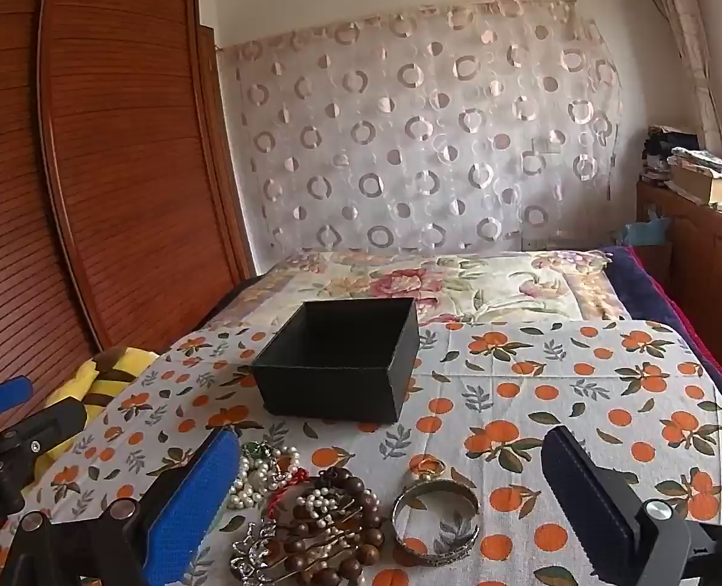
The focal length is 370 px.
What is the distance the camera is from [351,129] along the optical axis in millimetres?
2046

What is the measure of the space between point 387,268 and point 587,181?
4.370 feet

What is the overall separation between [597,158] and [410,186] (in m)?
1.112

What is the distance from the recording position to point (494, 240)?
82.41 inches

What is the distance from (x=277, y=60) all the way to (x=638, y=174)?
227.0 cm

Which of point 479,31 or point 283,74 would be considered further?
point 283,74

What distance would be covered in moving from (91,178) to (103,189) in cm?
5.5

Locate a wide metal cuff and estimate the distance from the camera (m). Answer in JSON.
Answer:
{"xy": [437, 521], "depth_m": 0.201}

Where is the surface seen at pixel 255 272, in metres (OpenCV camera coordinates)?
(-0.736, -0.153, 2.533)

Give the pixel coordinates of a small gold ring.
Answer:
(428,467)

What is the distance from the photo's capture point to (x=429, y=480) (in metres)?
0.223

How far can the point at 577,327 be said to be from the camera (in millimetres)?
365

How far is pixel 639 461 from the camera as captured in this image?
0.633ft

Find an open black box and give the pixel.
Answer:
(338,360)

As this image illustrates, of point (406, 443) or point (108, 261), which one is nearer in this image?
point (406, 443)

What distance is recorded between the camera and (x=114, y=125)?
33.56 inches

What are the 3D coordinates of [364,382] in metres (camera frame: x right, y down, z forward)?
(0.002, 0.069, 0.282)

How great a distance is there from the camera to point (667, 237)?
1.376m

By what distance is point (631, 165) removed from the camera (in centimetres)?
166.4

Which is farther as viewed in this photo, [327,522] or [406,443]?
[406,443]
